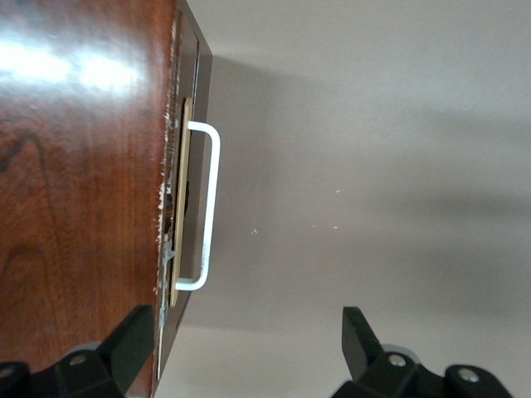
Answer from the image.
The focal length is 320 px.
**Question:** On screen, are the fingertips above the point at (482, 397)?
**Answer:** Yes.

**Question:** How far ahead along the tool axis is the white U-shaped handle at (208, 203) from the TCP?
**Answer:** 0.150 metres.

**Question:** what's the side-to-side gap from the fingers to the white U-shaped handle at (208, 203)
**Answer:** 0.047 metres to the left.

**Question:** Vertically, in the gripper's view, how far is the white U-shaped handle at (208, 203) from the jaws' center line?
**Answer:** 0.048 metres up.

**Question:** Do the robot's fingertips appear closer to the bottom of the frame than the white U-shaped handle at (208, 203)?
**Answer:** Yes.

